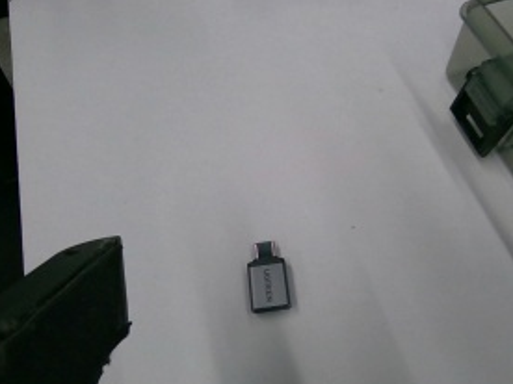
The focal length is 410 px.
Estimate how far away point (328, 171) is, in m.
0.17
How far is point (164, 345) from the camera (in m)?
0.15
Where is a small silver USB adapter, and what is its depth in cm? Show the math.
Location: (270, 284)
Endpoints: (264, 241), (270, 310)
Size in the image = √((270 - 264)² + (310 - 241)²) = 69 px
Real size ≈ 2.7 cm
Distance = focal length · real size / size in the image = 410 · 2.7 / 69 = 16.0 cm
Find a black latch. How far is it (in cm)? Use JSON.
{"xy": [484, 108], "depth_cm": 15.5}
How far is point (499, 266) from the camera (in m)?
0.15
